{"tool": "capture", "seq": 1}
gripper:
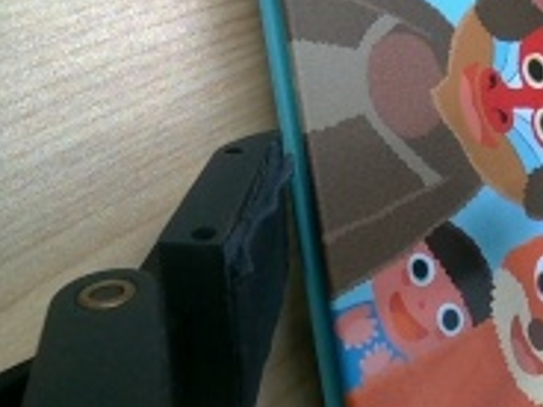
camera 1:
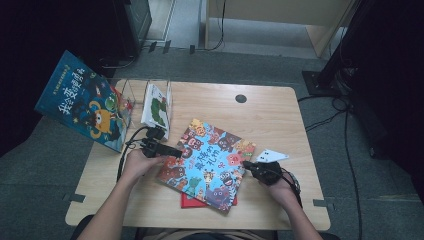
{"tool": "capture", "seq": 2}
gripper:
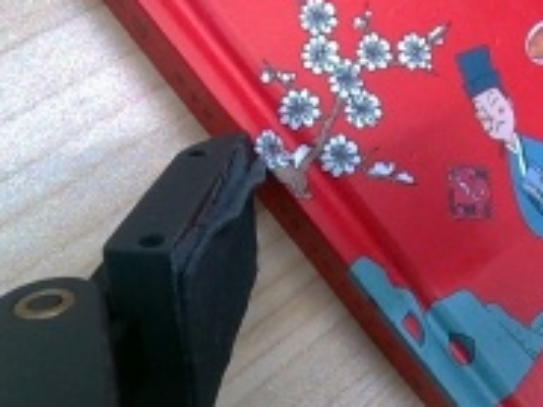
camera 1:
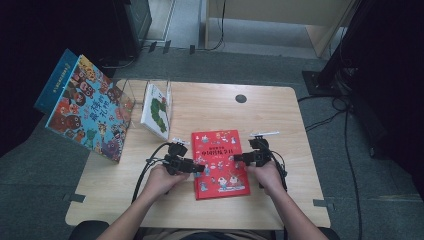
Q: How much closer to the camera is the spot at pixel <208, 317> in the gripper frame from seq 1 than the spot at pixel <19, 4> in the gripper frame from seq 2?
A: 3.4 cm
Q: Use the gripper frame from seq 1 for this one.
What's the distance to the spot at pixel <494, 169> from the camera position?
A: 10.9 cm
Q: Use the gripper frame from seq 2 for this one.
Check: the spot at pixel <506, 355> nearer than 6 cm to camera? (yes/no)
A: no
